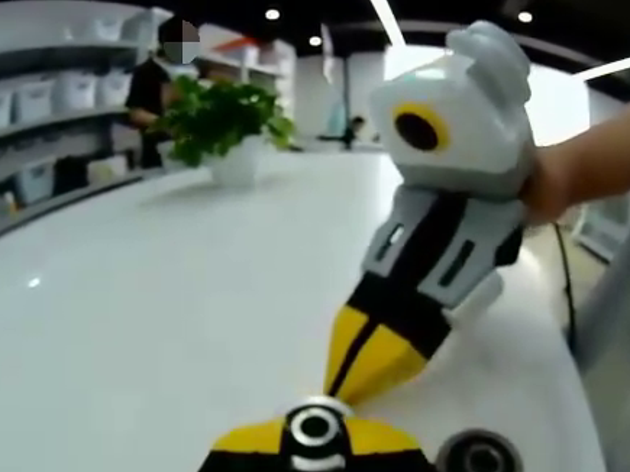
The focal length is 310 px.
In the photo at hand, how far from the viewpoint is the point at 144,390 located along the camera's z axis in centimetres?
14.7

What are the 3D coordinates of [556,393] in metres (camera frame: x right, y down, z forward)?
(0.156, 0.092, 0.132)

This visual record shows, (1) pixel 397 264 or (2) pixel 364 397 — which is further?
(1) pixel 397 264

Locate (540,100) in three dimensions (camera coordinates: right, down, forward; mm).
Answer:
(3637, -2363, 3685)

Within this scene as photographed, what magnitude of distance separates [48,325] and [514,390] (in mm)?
379

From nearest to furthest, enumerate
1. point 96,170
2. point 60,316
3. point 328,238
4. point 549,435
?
point 549,435 → point 60,316 → point 328,238 → point 96,170

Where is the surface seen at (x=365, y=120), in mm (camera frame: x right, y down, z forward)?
(807, -1865, 4684)

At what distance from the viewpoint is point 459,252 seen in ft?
0.434

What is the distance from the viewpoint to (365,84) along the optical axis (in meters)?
4.733

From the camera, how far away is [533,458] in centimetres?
9.5

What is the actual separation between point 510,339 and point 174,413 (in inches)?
9.13

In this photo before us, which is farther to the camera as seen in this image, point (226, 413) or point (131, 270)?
point (131, 270)

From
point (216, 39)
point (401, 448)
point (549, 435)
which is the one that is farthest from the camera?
point (216, 39)

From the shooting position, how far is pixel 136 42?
171.1cm

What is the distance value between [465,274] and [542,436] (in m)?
0.106

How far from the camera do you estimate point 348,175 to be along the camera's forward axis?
2.907ft

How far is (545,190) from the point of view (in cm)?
14.1

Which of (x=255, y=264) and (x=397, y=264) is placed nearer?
(x=397, y=264)

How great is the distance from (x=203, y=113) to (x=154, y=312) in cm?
55.0

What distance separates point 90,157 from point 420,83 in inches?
109.35

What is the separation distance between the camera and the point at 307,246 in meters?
0.362

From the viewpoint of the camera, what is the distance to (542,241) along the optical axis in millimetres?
398

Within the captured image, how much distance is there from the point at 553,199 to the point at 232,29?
437.2 centimetres
